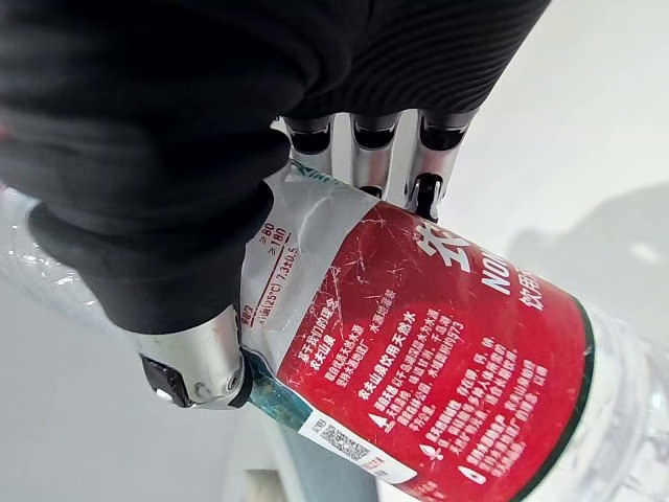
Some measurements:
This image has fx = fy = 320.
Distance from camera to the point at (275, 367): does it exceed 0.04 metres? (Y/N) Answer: Y
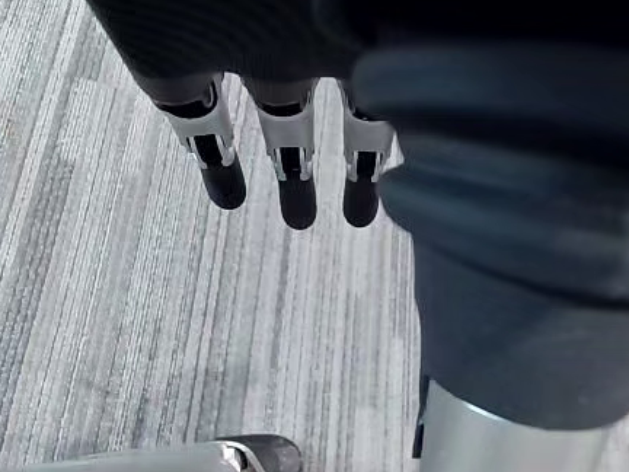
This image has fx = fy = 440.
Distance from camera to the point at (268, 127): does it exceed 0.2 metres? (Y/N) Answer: N
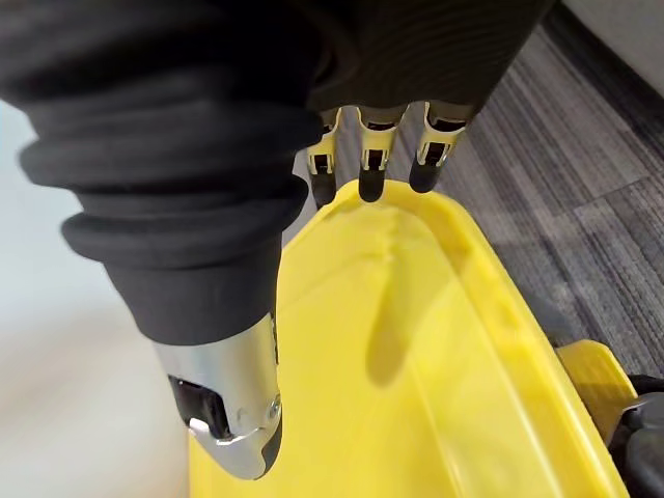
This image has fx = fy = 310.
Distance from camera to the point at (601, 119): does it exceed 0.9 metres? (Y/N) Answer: N
